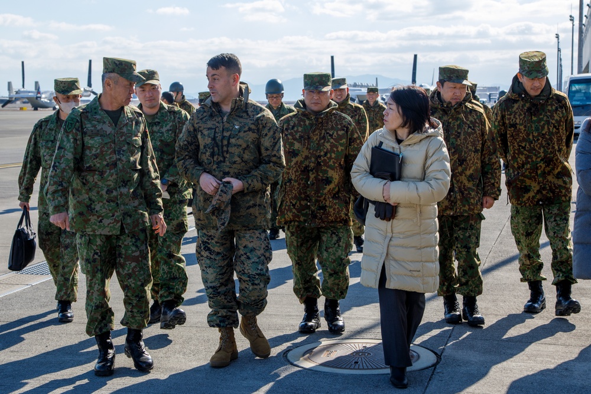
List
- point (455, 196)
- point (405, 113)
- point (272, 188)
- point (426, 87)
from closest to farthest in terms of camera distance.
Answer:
1. point (405, 113)
2. point (455, 196)
3. point (272, 188)
4. point (426, 87)

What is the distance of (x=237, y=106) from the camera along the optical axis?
515 cm

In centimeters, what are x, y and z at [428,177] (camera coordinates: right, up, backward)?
(82, 12, -450)

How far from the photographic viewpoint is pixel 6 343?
559 cm

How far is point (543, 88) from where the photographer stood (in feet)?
20.2

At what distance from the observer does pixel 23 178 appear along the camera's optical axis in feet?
20.7

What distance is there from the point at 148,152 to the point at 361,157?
5.19ft

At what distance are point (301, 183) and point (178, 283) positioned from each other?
4.43 ft

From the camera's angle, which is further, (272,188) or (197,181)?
(272,188)

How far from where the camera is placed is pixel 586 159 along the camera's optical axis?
5.23 metres

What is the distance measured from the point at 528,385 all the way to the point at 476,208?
169 centimetres

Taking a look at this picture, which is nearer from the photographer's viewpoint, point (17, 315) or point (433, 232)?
point (433, 232)

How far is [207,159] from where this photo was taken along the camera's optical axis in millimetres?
5180

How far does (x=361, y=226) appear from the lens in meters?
8.98

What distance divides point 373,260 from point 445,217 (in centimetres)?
156

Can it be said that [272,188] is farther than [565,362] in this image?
Yes

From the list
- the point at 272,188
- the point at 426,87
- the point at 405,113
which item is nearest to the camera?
the point at 405,113

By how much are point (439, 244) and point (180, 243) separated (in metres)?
2.18

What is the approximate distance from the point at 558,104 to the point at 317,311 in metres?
2.65

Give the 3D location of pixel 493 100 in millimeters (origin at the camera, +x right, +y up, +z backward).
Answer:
(19455, 9480, -72188)

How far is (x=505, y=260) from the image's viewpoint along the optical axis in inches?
329

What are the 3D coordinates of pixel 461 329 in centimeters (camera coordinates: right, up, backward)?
(131, -105, -579)

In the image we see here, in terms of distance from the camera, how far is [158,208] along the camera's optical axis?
5.21 m
